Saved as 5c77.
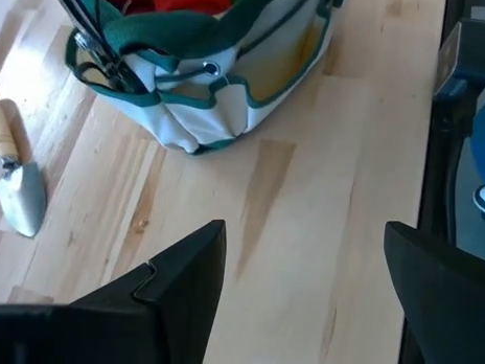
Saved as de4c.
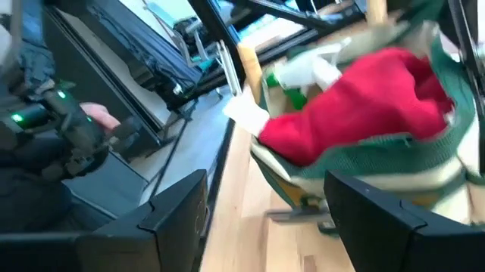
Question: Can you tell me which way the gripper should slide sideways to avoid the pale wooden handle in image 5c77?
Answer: Right

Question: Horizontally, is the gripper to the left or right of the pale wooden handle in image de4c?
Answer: Left

